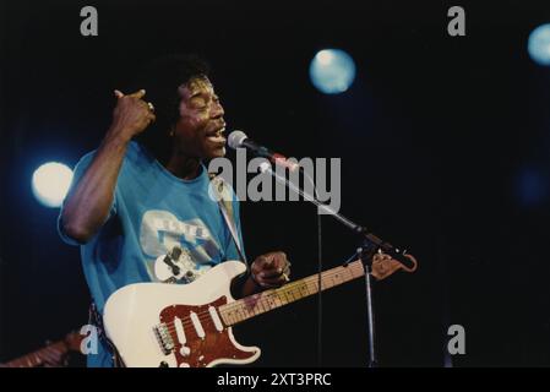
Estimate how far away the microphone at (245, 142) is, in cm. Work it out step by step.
Edge pixels: (227, 136), (297, 162)
True size across the view ~ 30.4 cm
Size in pixels = sqrt((297 - 227)**2 + (162 - 136)**2) = 75 px
Focal length ~ 660 px
Depth = focal length * true size / size in pixels = 660 * 30.4 / 75 = 267.5 cm
